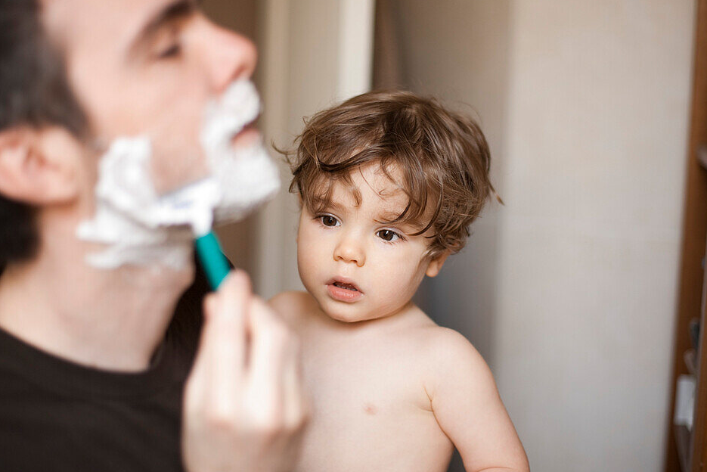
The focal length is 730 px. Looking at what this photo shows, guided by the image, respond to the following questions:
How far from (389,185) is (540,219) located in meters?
0.56

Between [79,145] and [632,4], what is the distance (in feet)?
3.14

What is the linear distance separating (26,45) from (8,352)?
0.57ft

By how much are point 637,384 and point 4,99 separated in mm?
1110

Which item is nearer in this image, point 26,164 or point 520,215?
point 26,164

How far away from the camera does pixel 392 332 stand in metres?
0.76

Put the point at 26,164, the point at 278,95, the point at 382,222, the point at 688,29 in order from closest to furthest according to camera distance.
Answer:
the point at 26,164 → the point at 278,95 → the point at 382,222 → the point at 688,29

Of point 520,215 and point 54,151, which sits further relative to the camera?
point 520,215

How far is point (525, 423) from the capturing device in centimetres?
120

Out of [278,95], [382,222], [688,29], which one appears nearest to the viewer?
[278,95]

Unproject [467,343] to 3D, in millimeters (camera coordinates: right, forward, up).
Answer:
(116, 738, -109)

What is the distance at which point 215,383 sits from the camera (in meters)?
0.39

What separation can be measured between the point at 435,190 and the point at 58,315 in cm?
41

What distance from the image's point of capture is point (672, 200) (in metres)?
1.19

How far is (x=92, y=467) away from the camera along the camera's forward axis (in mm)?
415

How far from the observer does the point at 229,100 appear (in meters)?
0.46

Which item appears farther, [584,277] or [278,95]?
[584,277]

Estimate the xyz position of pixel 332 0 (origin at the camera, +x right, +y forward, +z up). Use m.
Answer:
(-0.02, 0.69, 0.23)

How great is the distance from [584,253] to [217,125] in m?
0.89

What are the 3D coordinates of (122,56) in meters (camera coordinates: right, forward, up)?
(-0.13, 0.40, 0.10)

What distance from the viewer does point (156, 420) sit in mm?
457

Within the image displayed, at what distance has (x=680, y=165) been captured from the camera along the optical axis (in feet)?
3.85

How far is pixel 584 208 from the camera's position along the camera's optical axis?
46.7 inches
